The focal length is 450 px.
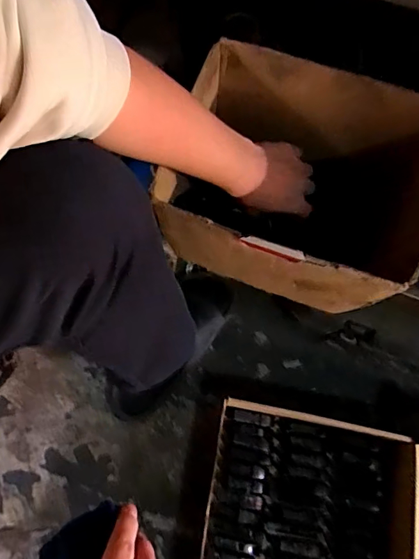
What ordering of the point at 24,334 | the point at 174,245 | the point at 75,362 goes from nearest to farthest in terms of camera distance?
the point at 24,334, the point at 174,245, the point at 75,362

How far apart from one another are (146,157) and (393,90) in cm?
26.1

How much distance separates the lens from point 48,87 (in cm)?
24.4

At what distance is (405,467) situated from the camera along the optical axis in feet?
2.36

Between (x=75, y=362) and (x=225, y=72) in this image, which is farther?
(x=75, y=362)

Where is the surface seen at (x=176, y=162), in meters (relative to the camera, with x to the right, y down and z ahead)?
(-0.029, -0.102, 0.392)

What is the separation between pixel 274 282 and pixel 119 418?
0.38 m

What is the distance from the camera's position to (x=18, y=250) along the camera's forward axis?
275mm

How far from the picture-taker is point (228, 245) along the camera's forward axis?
455mm

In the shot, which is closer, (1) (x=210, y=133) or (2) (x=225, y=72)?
(1) (x=210, y=133)

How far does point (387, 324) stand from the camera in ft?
2.52

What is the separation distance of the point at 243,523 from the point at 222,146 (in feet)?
1.80

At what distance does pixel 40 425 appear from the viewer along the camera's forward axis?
724 millimetres

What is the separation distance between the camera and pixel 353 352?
2.553 ft

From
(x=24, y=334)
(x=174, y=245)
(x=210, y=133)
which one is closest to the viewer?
(x=24, y=334)

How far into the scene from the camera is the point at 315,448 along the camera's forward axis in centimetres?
72.5

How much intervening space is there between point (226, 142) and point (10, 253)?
22.6 cm

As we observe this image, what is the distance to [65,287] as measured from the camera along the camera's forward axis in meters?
0.30

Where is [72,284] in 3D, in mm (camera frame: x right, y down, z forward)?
(-94, 4, 302)

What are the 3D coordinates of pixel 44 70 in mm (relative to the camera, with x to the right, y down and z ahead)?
(-91, -116, 238)

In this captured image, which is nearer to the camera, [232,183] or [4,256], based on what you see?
[4,256]

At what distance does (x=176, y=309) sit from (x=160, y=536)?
0.36 meters

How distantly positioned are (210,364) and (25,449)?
0.33 meters
